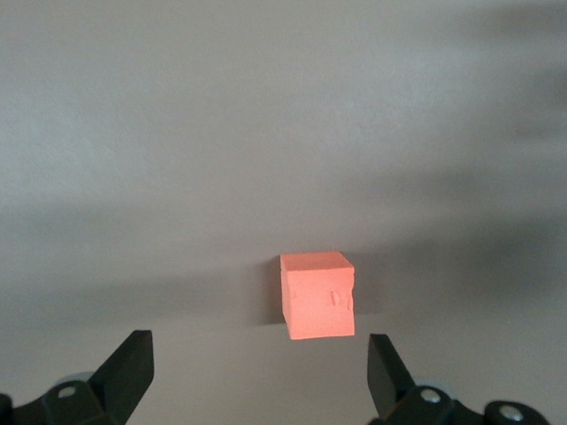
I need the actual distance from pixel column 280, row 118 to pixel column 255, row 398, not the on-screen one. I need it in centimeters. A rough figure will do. Roughly 29cm in a straight line.
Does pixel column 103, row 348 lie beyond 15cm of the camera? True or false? True.
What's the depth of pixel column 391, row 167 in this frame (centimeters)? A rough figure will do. About 36cm.
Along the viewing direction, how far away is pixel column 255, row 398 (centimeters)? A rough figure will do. Maybe 38cm.
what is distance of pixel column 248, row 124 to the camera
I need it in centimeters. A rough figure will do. Depth: 35cm.
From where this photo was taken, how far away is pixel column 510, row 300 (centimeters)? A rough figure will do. It's roughly 39cm from the lens.
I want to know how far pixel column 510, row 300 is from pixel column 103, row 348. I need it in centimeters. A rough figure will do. My estimate is 43cm.
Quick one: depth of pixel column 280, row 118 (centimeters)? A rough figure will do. Estimated at 35cm.
